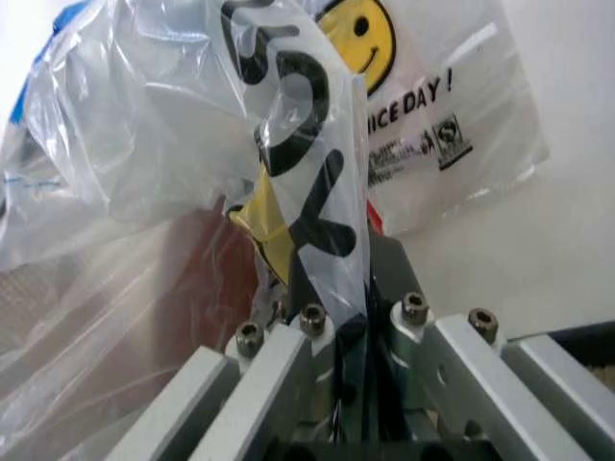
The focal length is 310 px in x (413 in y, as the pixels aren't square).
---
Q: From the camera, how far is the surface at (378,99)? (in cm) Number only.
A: 35.4
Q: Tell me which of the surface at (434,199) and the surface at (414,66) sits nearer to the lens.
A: surface at (414,66)
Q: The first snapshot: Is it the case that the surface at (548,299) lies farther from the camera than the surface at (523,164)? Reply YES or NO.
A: YES
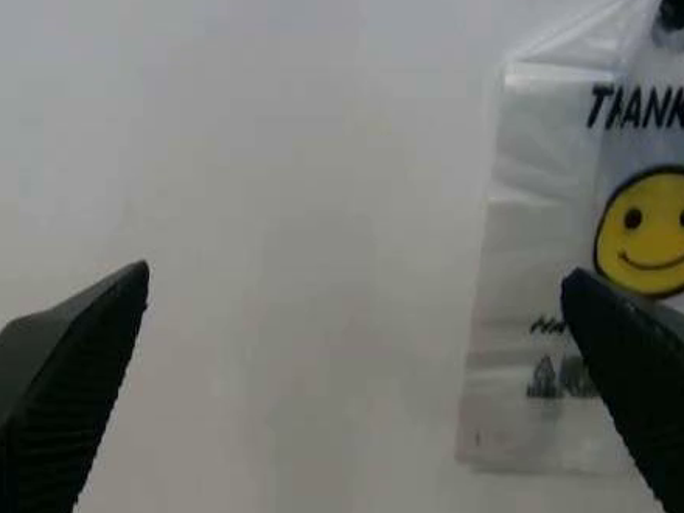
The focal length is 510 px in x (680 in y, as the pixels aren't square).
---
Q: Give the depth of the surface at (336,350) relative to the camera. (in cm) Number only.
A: 46.1
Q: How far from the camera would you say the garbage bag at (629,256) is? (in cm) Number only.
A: 44.6
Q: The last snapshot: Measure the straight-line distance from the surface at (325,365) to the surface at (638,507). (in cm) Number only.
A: 34.1
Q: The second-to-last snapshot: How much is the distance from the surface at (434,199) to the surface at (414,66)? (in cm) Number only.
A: 12.2
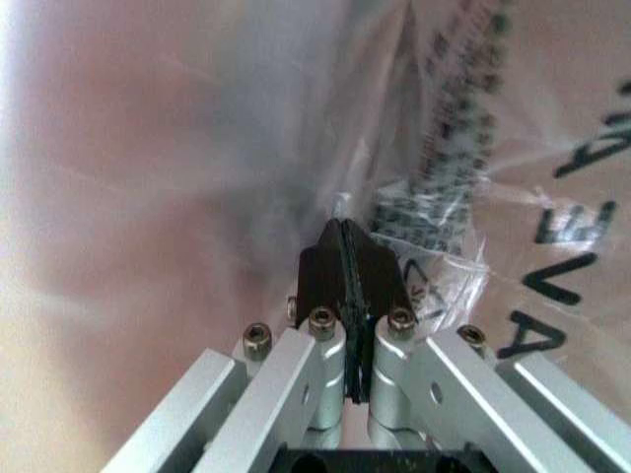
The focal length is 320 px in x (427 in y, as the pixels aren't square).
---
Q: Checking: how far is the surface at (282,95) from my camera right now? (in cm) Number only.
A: 15.9
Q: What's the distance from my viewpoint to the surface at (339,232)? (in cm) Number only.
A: 13.9
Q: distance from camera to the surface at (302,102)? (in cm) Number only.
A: 16.3
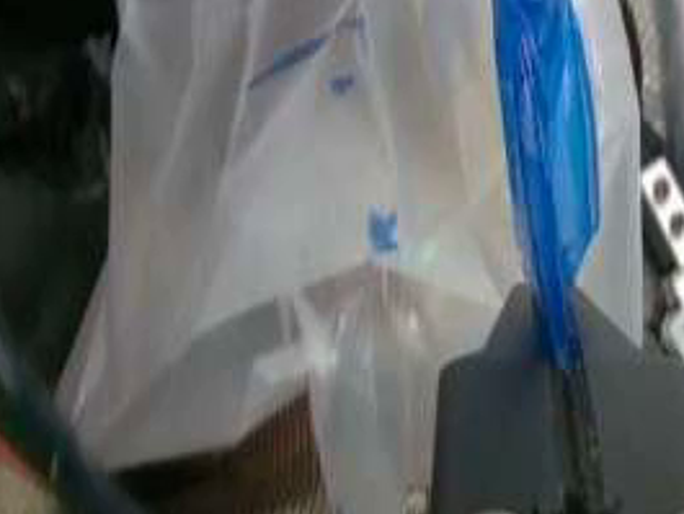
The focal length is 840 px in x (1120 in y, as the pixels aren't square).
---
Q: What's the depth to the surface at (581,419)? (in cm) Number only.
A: 10.9
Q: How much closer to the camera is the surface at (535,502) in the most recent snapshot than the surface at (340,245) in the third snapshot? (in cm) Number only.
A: 3.5
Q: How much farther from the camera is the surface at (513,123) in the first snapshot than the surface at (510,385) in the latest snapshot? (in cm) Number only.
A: 20.1
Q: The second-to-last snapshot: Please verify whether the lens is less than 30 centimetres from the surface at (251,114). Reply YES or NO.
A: YES
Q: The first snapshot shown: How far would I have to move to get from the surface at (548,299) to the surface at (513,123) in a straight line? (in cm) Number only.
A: 18.2
